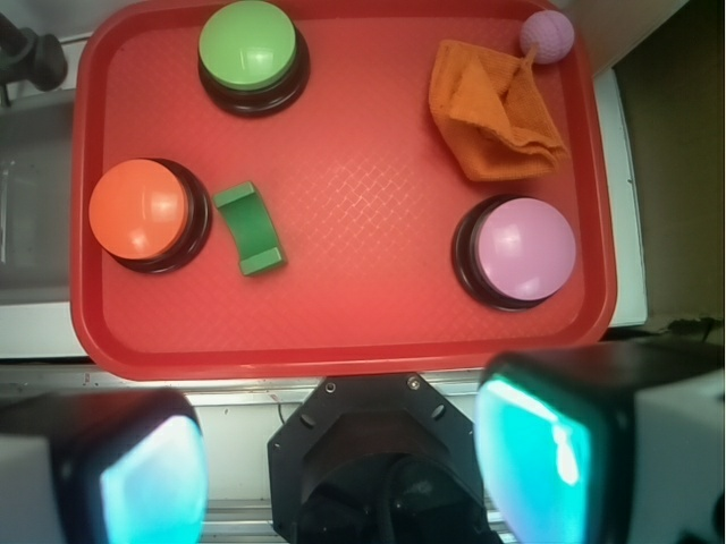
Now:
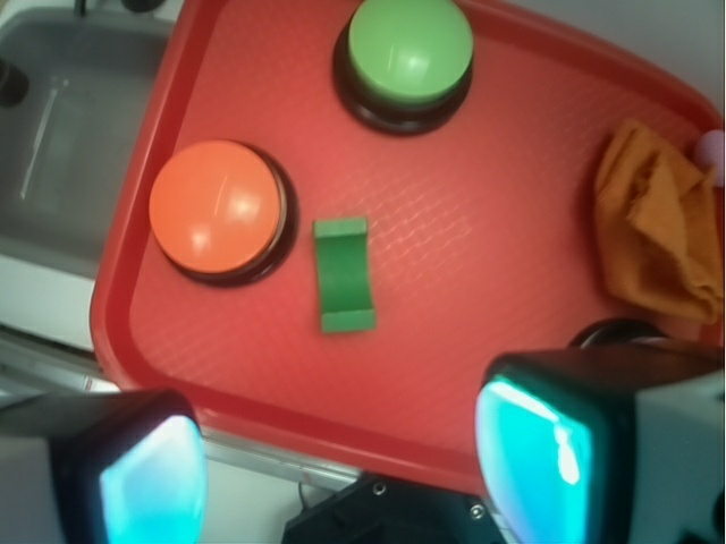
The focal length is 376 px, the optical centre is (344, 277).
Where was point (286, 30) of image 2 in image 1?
[161, 65]
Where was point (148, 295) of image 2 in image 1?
[113, 296]
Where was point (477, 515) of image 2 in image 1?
[415, 386]
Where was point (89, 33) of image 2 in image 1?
[17, 118]
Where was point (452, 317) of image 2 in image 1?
[350, 240]
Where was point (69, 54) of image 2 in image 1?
[8, 139]
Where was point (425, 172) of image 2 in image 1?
[296, 136]
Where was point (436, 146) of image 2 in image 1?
[299, 114]
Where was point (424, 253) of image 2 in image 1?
[314, 197]
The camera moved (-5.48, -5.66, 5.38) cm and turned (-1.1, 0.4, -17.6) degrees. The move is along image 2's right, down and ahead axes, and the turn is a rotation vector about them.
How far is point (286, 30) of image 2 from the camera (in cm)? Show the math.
Same point in image 1: (161, 65)
Lens distortion: too large to triangulate
Depth by eye ≈ 23.9 cm
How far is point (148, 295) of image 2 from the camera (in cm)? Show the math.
Same point in image 1: (113, 296)
Lens distortion: too large to triangulate
Depth by eye ≈ 22.7 cm
